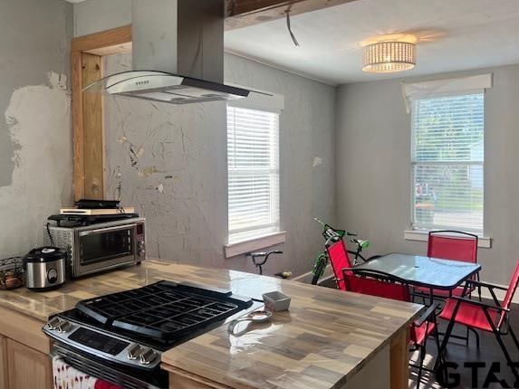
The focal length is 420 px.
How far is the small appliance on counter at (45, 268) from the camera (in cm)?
201.2
